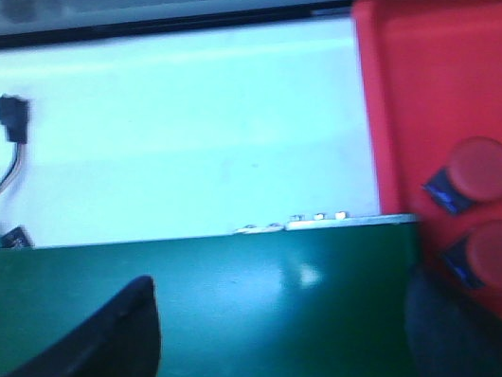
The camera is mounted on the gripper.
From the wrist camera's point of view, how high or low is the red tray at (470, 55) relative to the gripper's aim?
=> Up 34 millimeters
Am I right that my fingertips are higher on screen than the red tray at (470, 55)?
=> No
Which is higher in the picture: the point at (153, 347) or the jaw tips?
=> The jaw tips
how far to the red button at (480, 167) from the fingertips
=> 195 millimeters
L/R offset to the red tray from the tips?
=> Right 143 millimeters
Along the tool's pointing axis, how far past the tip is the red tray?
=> 273 millimeters
